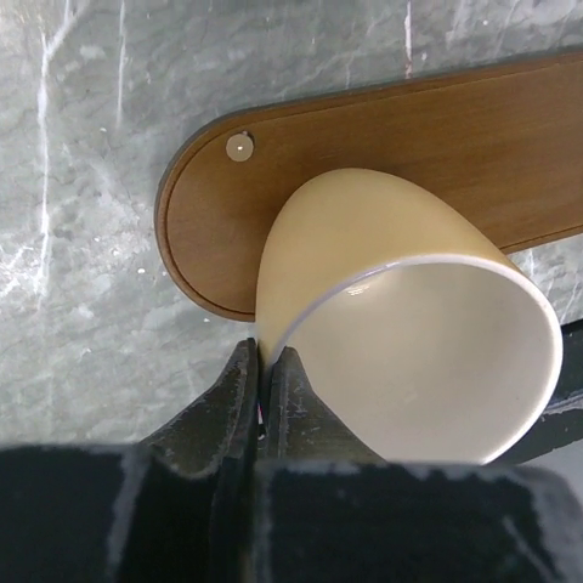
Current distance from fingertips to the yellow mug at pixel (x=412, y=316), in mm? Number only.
68

